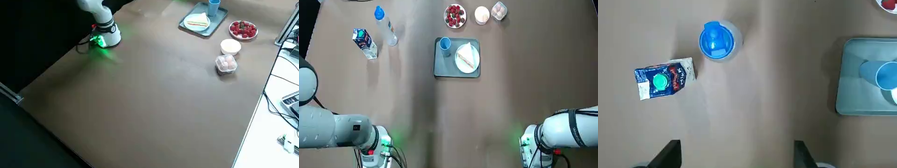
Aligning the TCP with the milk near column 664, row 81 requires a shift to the left.
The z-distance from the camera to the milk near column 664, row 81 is 0.417 metres.
